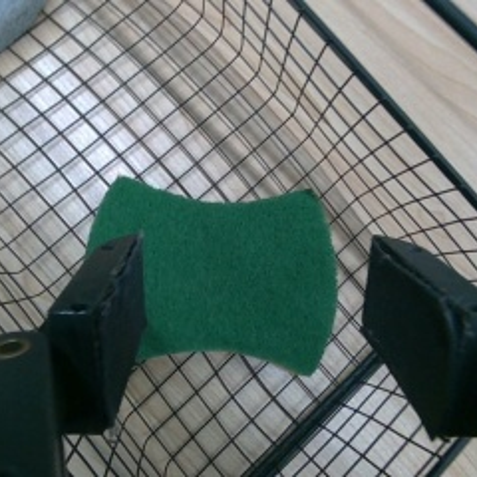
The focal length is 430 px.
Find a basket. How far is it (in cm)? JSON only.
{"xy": [207, 98], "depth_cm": 21.0}
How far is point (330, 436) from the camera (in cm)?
19.2
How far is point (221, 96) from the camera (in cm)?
21.3
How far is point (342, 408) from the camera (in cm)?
19.4
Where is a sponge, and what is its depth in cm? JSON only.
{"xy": [241, 257], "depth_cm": 17.1}
